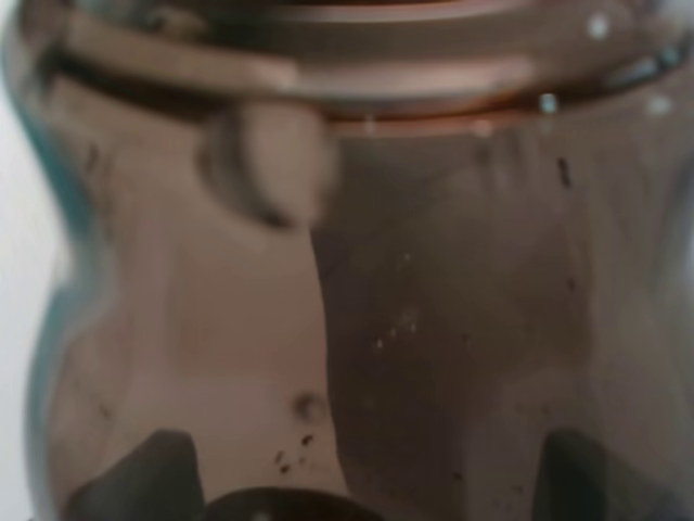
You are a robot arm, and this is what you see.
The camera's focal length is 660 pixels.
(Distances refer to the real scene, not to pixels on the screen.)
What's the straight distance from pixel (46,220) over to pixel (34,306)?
Around 50mm
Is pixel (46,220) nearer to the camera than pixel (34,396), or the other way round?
Pixel (34,396)
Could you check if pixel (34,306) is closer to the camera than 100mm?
No
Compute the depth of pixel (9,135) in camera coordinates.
Around 344mm
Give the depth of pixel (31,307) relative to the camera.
Around 306mm
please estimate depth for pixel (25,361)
Around 290mm
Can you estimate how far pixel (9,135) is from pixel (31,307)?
Around 99mm
